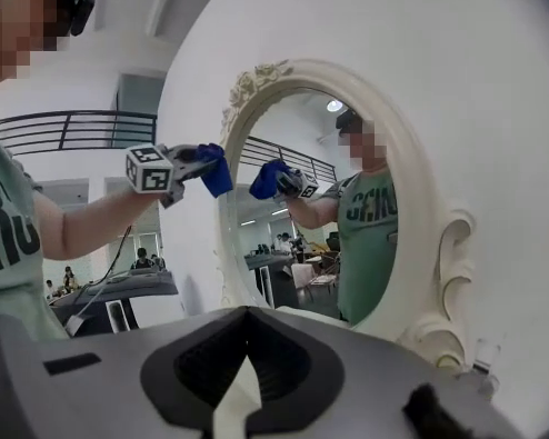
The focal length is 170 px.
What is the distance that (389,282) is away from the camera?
19.3cm

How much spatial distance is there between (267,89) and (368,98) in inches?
9.70

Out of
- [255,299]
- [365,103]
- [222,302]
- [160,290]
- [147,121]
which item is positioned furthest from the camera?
[147,121]

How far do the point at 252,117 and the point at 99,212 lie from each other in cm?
46.2

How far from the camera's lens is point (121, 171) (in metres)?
1.82

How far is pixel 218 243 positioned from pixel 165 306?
1.660 ft

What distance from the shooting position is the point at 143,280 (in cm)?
66.2

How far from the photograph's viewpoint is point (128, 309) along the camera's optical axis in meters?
0.51

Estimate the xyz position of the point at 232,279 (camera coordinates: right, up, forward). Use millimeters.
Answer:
(-127, -189, 493)

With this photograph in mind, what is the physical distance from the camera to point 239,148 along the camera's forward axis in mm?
490

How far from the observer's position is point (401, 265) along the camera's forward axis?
183 millimetres

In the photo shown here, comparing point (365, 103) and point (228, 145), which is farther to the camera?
point (228, 145)

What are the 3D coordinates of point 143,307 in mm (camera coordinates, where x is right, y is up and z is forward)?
(-580, -404, 564)

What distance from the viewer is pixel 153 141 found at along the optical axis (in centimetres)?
222.4

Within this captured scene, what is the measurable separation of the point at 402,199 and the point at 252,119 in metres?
0.42

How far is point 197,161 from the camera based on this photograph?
33.4cm

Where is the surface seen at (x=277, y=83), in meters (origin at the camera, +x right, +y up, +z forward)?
(0.015, 0.294, 0.313)

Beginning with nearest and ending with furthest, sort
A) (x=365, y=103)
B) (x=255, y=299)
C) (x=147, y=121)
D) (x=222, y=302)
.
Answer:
1. (x=365, y=103)
2. (x=255, y=299)
3. (x=222, y=302)
4. (x=147, y=121)

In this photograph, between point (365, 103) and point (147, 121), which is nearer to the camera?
point (365, 103)

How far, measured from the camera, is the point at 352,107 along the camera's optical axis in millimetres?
215

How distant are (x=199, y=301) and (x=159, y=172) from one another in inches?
32.72

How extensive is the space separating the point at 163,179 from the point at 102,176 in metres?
2.80

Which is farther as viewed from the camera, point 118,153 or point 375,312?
point 118,153
